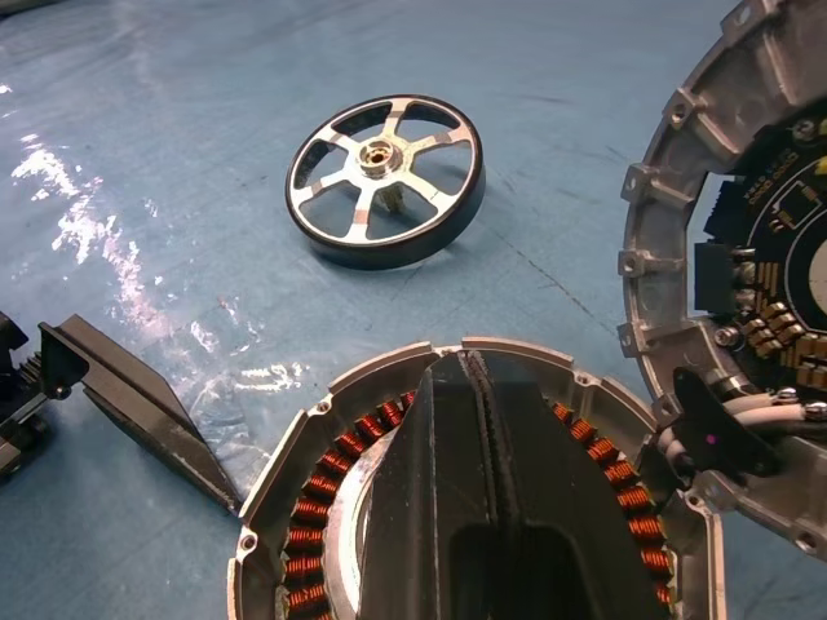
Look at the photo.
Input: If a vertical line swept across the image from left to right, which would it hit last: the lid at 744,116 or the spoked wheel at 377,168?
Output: the lid
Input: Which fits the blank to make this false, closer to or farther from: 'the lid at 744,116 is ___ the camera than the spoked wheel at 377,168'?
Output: farther from
